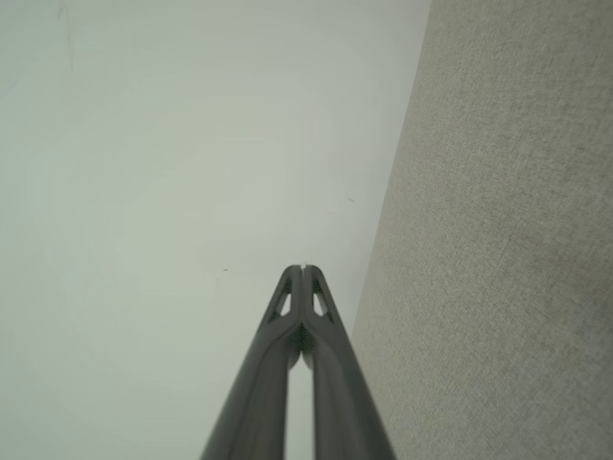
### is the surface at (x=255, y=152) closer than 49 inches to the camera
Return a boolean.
True

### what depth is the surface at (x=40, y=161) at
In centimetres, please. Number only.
58.4

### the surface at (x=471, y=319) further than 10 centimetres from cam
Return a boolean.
True

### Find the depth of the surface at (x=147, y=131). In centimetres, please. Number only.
57.8

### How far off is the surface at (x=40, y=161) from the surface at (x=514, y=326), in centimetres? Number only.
76.2

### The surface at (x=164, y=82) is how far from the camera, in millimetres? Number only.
549

